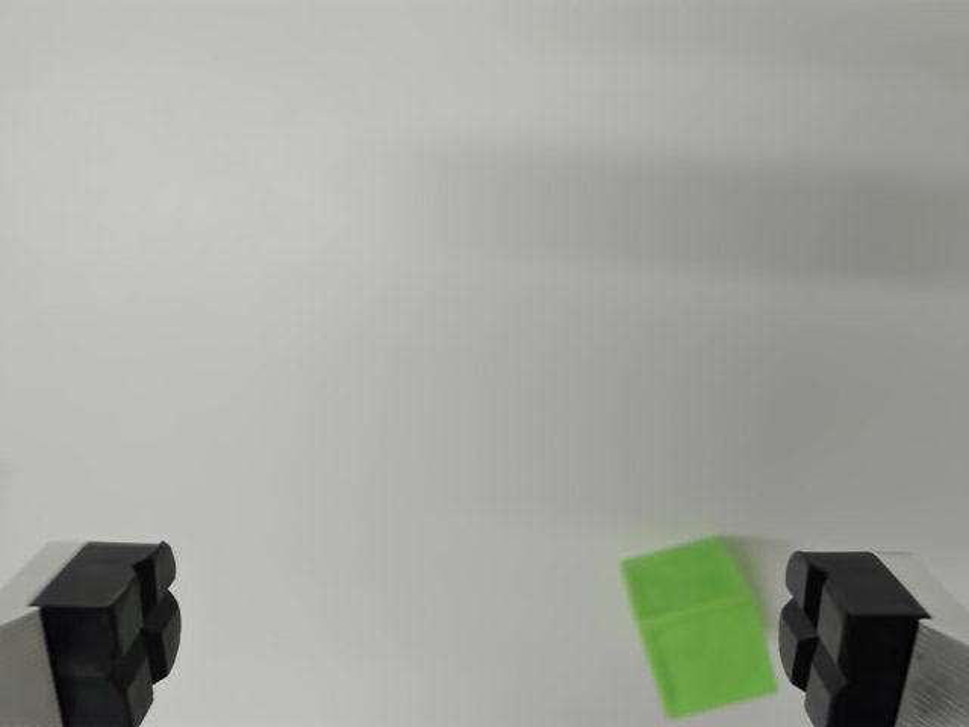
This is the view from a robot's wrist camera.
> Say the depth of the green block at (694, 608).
about 34.5 cm
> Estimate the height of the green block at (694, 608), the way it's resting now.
about 6.0 cm
